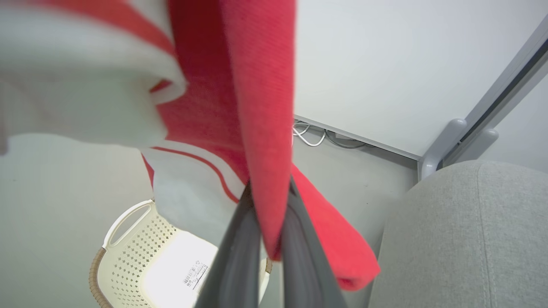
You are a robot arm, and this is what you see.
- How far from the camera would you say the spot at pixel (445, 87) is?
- about 20.1 inches
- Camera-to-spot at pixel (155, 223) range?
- about 18.5 inches
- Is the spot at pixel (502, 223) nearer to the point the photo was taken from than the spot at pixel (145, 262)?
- yes
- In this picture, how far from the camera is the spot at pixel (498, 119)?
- about 19.4 inches
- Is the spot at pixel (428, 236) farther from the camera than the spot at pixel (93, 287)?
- no
